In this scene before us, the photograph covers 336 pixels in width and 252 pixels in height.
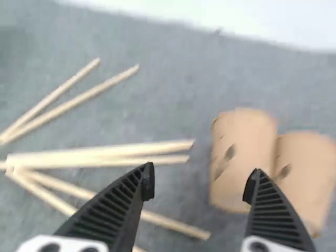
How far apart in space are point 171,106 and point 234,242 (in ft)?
0.536

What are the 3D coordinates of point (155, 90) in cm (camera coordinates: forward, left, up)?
(31.3, 1.4, 4.5)

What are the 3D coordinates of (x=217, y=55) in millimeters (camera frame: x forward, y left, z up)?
(382, -82, 109)

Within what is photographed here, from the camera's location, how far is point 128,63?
33.5cm

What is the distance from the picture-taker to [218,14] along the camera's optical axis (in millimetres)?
450

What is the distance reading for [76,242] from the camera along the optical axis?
0.072m

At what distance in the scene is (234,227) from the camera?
22.8 cm

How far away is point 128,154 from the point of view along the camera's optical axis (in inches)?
9.89

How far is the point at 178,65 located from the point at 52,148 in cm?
20.5

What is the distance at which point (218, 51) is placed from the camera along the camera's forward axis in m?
0.389

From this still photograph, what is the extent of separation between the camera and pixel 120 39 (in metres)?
0.365

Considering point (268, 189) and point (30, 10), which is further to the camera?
point (30, 10)

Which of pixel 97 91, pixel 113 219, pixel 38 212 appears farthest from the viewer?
pixel 97 91

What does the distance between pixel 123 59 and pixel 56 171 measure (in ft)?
0.588

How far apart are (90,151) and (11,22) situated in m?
0.251

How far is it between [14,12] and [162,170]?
336 mm

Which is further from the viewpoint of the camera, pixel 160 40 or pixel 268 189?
pixel 160 40

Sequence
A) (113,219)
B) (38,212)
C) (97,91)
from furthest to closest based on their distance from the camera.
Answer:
(97,91), (38,212), (113,219)

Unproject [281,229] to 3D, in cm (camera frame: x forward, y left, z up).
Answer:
(8.2, -4.0, -3.6)

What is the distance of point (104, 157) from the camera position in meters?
0.245

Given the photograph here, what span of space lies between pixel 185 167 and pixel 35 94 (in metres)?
0.190

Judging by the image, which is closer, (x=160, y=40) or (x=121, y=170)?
(x=121, y=170)

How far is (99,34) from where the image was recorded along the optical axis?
362 mm
